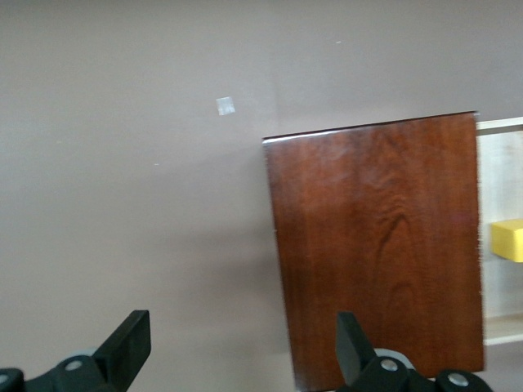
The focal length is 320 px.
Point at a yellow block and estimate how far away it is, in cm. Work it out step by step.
Pixel: (507, 232)
Endpoints: (506, 220), (506, 258)
Size in the image = 258 - 220 = 38 px
Real size ≈ 5.7 cm
Distance = focal length * real size / size in the image = 320 * 5.7 / 38 = 48.0 cm
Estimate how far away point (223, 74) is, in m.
0.561
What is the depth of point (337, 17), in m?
0.548
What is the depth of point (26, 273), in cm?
60.9
